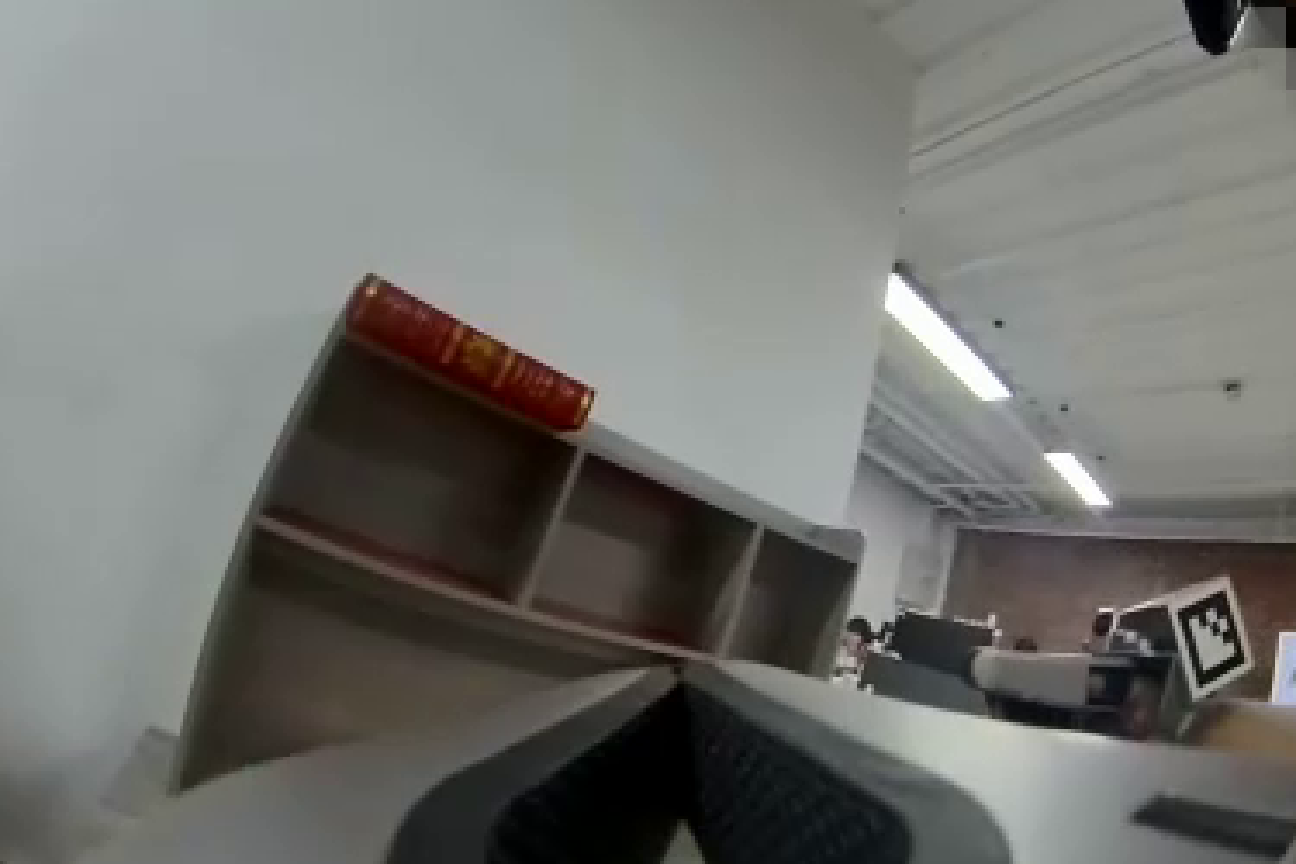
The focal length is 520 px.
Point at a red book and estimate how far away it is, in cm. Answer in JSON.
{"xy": [468, 350], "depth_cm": 51.0}
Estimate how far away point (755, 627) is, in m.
0.875
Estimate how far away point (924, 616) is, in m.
2.723
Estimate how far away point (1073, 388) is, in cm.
275.7
